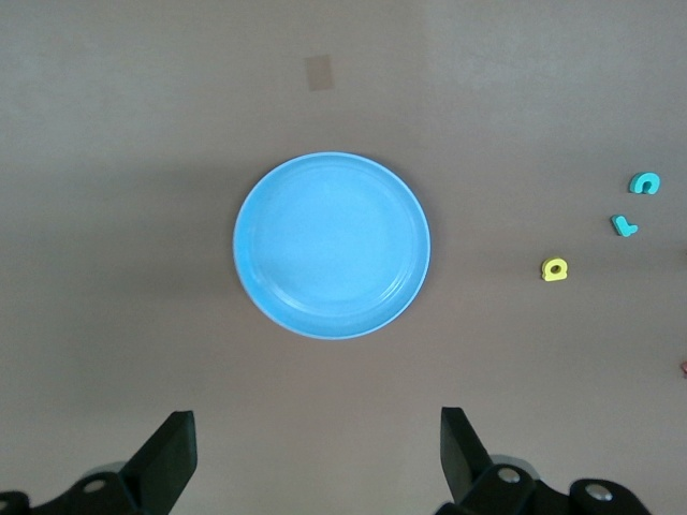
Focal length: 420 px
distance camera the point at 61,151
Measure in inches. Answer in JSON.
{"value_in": 16.1}
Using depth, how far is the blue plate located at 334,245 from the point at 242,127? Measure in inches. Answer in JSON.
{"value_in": 5.8}
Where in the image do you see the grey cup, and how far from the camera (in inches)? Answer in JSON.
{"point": null, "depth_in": null}
